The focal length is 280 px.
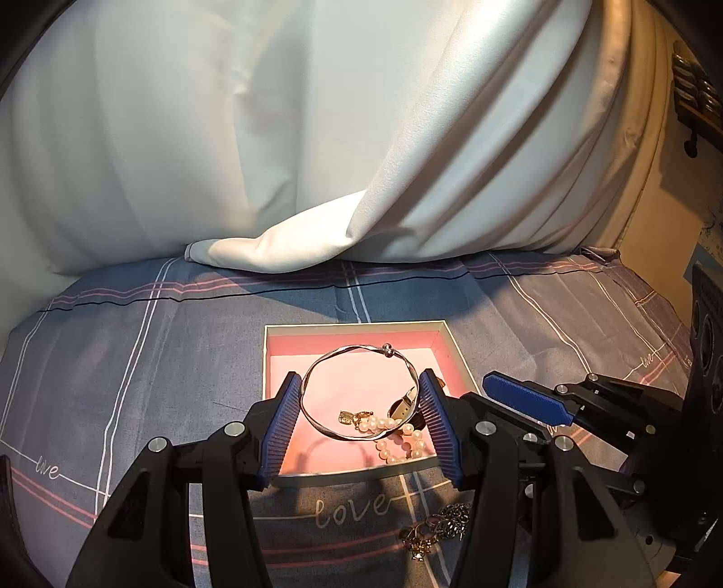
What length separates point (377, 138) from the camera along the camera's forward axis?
263mm

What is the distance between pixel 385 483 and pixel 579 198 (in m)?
0.630

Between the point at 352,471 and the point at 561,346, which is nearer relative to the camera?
the point at 352,471

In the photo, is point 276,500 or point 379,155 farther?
point 379,155

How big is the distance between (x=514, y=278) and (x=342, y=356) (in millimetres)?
369

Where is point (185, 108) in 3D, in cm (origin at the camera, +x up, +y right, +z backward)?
(21.5, -19.4, -20.0)

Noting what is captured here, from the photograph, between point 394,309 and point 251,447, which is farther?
point 394,309

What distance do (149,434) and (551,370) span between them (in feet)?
1.616

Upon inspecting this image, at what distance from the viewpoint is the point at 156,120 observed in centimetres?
18.9

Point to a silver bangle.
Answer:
(356,393)

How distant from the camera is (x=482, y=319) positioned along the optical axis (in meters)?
0.380

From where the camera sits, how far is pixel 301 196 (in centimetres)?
34.7

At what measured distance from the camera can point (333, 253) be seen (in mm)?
282

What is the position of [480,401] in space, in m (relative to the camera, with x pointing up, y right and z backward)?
(-0.049, 0.059, -0.124)

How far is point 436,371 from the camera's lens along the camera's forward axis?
316mm

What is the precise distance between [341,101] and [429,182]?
13.1 cm

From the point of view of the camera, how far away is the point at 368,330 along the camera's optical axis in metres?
0.297

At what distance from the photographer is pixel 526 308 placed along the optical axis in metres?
0.412

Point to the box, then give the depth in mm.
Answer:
(352,326), 288 mm
